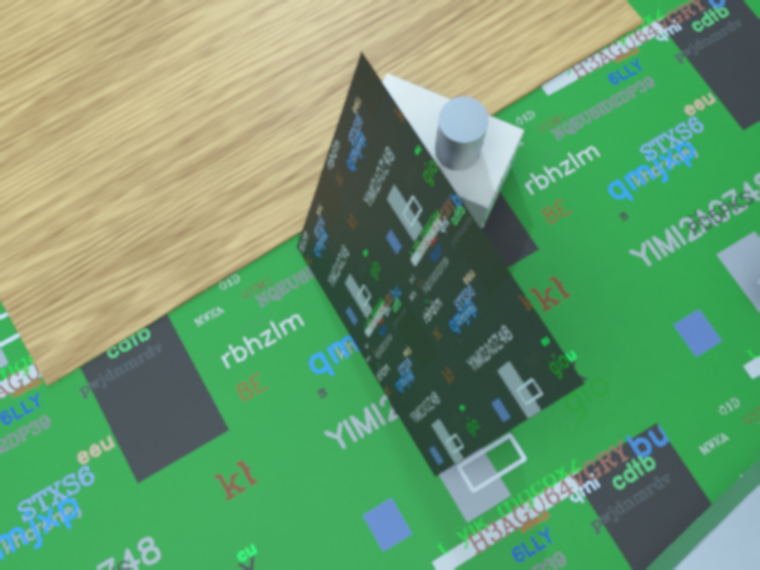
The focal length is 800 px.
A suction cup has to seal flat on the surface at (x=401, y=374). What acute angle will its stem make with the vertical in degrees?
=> 73°
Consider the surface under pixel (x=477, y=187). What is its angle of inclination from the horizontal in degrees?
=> 0°
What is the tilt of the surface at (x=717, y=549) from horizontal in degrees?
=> 0°
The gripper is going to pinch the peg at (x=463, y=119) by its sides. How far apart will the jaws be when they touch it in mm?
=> 19 millimetres
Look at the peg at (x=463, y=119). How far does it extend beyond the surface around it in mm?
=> 27 millimetres
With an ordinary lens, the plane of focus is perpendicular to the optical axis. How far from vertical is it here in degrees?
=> 74°
